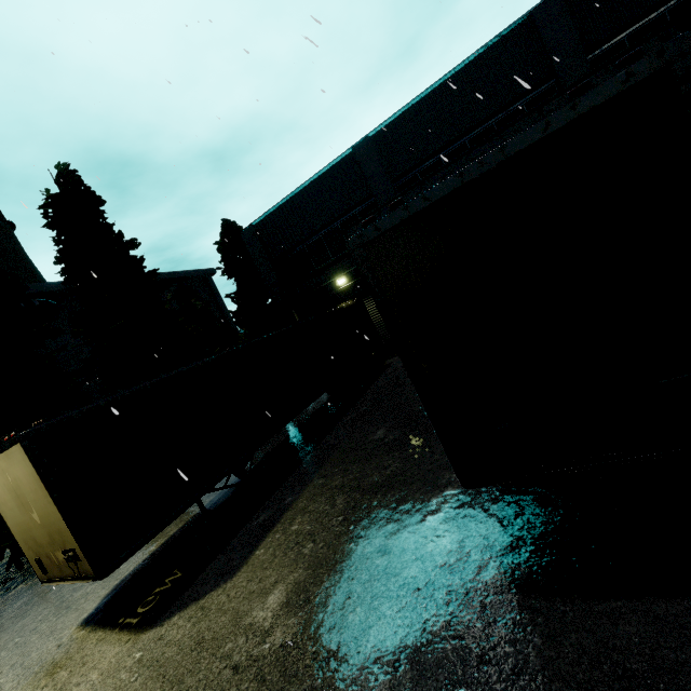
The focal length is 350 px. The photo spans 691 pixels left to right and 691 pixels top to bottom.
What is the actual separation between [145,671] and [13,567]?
13732 mm

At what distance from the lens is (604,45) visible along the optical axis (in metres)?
12.3

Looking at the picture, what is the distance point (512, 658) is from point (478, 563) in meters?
1.00

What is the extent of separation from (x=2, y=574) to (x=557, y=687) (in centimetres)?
1845

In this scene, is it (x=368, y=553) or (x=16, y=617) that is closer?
(x=368, y=553)

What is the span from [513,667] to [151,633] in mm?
5253

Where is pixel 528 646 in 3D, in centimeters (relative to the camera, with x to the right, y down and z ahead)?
(146, 240, 276)

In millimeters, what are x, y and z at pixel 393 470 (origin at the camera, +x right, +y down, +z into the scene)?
(912, 2367, 6559)

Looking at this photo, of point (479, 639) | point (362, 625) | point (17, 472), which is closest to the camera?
point (479, 639)

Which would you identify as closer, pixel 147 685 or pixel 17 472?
pixel 147 685

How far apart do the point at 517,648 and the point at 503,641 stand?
0.39ft

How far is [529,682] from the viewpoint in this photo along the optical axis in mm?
2533

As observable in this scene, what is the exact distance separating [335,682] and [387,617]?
728 mm

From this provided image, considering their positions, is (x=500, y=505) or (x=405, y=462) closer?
(x=500, y=505)

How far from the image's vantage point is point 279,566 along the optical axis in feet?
17.5

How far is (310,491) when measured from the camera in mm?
7344

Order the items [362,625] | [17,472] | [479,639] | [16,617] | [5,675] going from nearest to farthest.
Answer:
[479,639] → [362,625] → [17,472] → [5,675] → [16,617]

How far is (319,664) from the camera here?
3449 mm

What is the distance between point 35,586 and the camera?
9.73 meters

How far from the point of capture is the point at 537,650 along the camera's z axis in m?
2.71

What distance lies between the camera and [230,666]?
3.93m

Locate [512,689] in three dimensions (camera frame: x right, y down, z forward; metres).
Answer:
(1.23, 2.53, 2.54)

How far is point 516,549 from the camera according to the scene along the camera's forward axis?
366 centimetres
